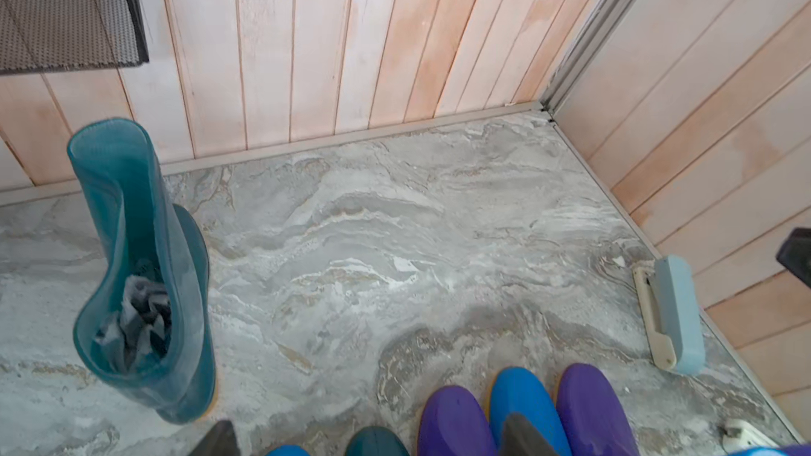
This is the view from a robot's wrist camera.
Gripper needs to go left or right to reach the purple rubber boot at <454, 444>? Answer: right
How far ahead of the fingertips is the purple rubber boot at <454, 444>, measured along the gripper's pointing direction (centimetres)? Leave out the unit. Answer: 20.0
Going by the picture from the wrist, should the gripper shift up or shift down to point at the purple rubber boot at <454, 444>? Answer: down
